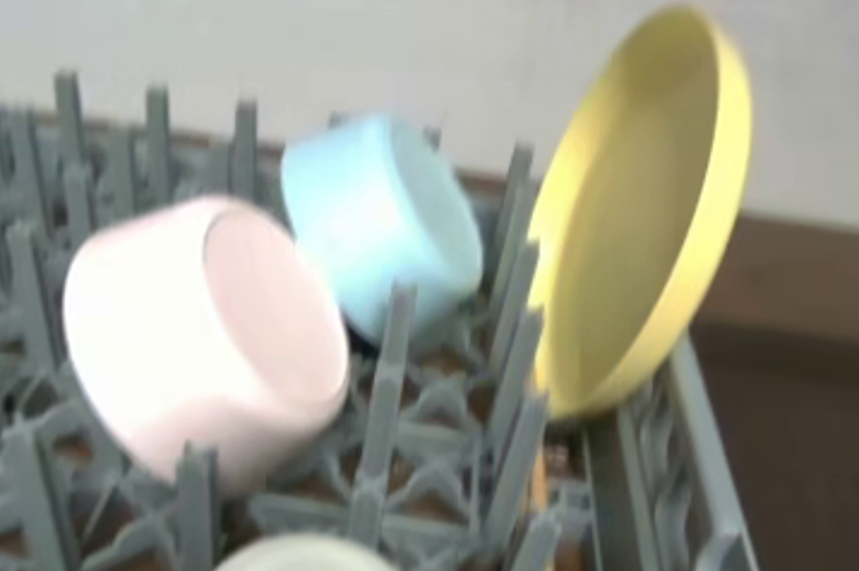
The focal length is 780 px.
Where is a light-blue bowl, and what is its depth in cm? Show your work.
Pixel: (377, 207)
Endpoints: (333, 130), (438, 322)
Apparent size = √((438 - 333)² + (322 - 130)²) = 219 px
Actual size ≈ 10.2 cm
Distance from the camera = focal length · actual size / apparent size = 780 · 10.2 / 219 = 36.3 cm
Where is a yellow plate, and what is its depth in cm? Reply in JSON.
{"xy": [639, 195], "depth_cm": 35.8}
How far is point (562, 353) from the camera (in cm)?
39.3
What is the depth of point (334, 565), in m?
0.19
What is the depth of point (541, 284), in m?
0.42
